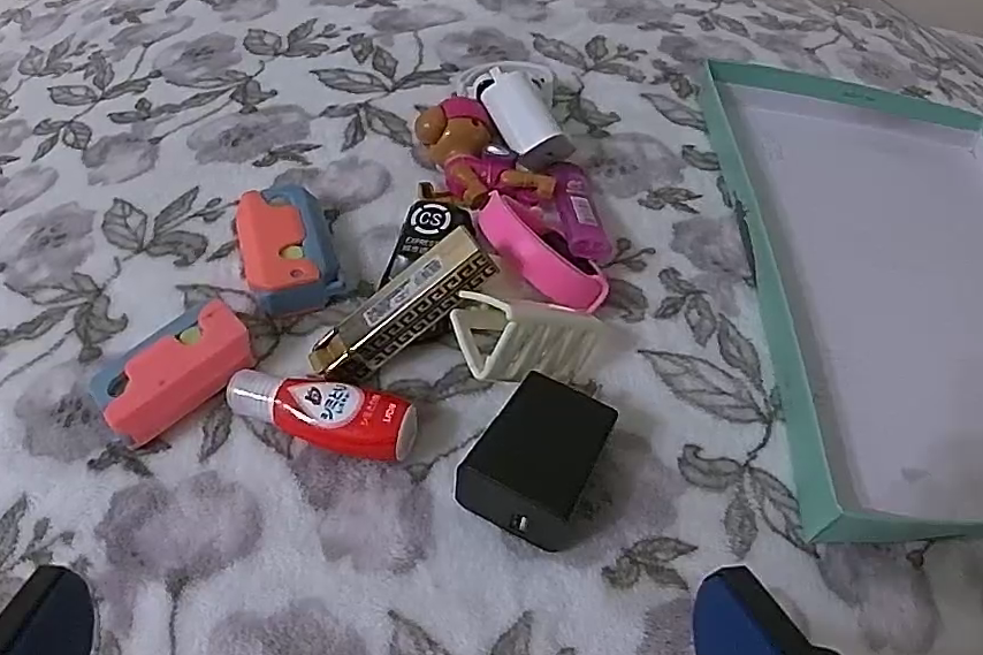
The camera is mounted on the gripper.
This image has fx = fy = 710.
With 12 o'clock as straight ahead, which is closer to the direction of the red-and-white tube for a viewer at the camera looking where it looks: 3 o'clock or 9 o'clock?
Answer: 9 o'clock
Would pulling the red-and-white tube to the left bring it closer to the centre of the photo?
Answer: No
